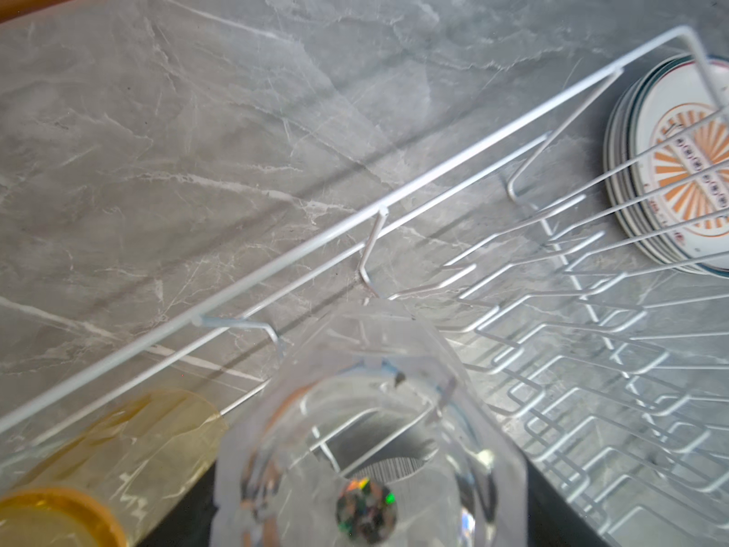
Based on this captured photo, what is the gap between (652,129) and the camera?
255 mm

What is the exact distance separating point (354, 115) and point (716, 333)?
0.39 meters

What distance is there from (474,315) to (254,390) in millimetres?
181

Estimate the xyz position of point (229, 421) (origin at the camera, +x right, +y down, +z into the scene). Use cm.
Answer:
(-9.6, 9.9, 22.4)

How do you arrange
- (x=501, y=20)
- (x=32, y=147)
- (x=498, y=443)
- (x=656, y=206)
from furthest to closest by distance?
(x=501, y=20)
(x=656, y=206)
(x=32, y=147)
(x=498, y=443)

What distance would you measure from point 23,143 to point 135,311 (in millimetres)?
133

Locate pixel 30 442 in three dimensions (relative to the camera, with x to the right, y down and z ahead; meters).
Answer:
(-0.218, 0.103, 0.207)

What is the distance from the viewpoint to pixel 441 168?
13.7cm

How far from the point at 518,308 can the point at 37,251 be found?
361mm

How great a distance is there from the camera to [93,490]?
0.12 m

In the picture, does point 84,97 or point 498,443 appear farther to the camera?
point 84,97

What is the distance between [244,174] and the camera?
9.29 inches

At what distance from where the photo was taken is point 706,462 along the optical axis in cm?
27.9

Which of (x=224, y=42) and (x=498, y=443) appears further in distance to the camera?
(x=224, y=42)

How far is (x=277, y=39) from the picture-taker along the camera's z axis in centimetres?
24.6

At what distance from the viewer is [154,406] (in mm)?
174

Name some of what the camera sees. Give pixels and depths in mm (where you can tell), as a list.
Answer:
- amber tumbler (85,473): 120 mm
- clear tumbler (370,427)

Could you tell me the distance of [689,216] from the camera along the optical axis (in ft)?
0.84
